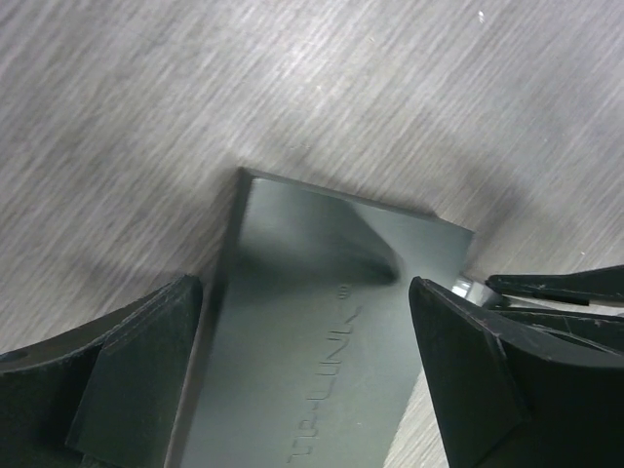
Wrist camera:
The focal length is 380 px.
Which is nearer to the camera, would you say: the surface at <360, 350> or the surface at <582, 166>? surface at <360, 350>
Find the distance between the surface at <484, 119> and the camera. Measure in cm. 17.8
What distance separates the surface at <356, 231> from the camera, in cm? 14.3
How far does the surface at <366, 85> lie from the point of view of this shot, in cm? 15.3
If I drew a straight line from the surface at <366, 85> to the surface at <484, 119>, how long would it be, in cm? 6.4
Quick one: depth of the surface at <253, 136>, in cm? 14.4
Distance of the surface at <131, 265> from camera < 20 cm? Yep
